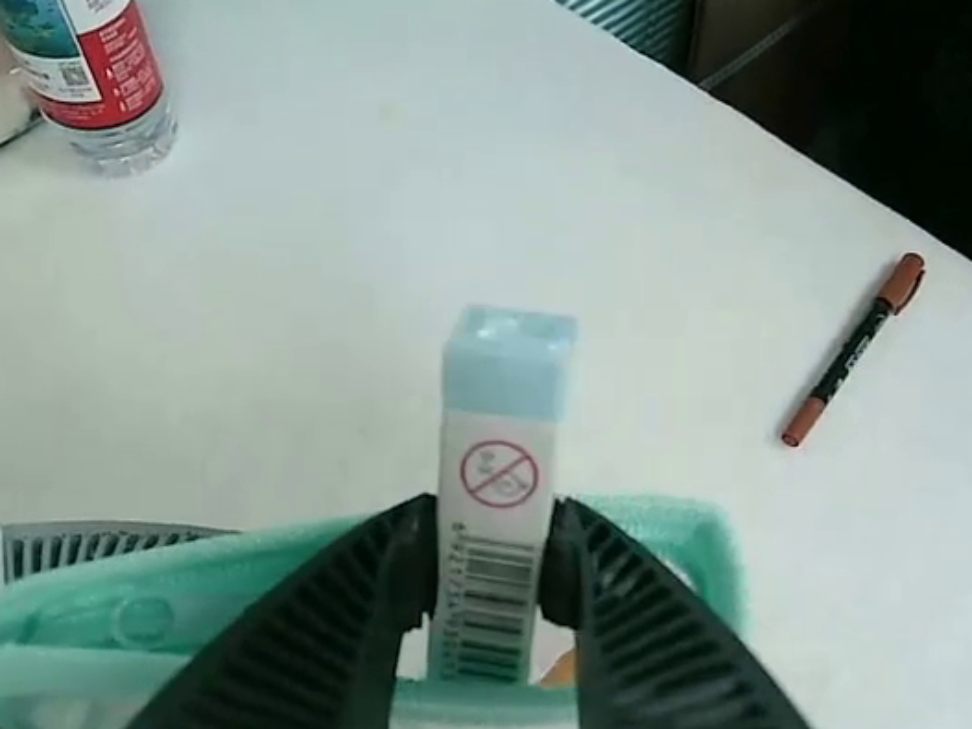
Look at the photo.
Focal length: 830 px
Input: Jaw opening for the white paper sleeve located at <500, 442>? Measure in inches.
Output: 0.6 inches.
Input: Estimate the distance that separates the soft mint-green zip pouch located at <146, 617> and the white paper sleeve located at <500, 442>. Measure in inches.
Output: 2.9 inches.
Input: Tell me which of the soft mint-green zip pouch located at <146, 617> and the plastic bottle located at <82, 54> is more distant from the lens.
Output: The plastic bottle.
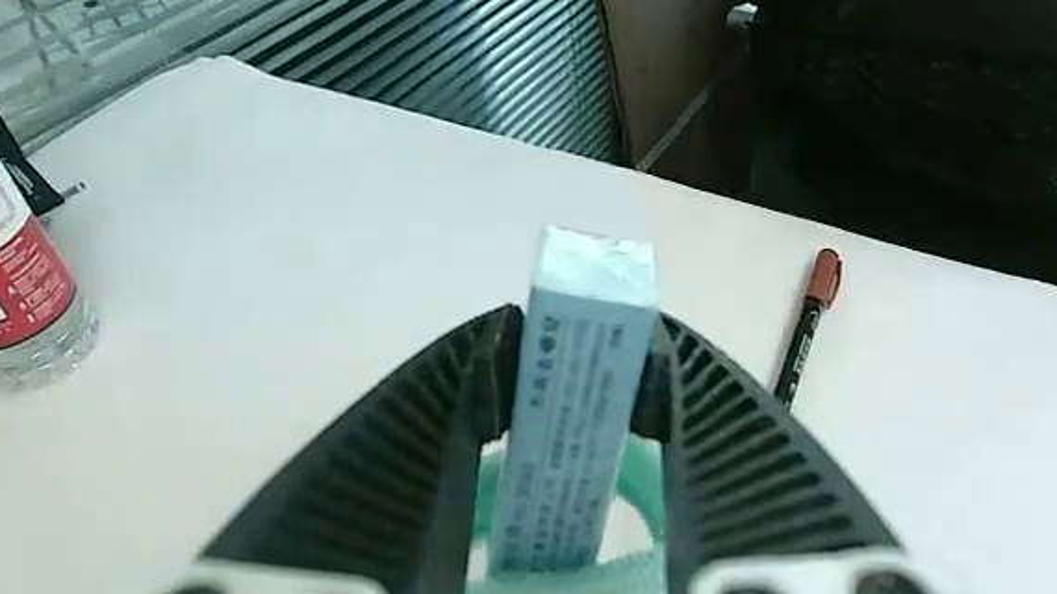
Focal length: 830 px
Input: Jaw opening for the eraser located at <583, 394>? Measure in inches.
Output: 0.7 inches.
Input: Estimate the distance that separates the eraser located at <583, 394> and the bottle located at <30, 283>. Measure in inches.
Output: 15.8 inches.
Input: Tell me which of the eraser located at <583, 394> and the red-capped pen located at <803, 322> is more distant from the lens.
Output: The red-capped pen.
